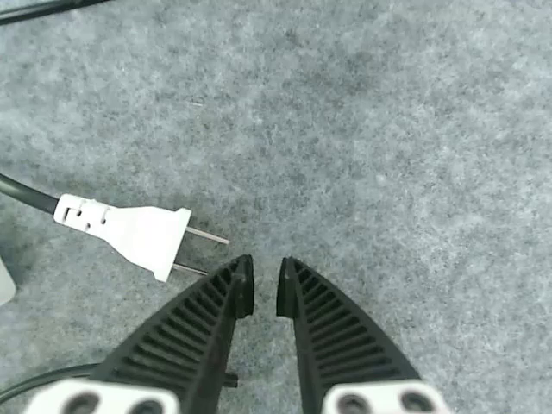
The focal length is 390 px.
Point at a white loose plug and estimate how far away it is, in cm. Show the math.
Position in the image: (129, 230)
Edge pixels: (59, 202), (178, 247)
Apparent span = sqrt((178 - 59)**2 + (247 - 202)**2) = 127 px
True span ~ 3.8 cm
Distance from the camera = focal length * true span / apparent span = 390 * 3.8 / 127 = 11.7 cm
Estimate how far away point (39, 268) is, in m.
0.131
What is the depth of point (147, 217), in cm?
12.3
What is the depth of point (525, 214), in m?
0.149
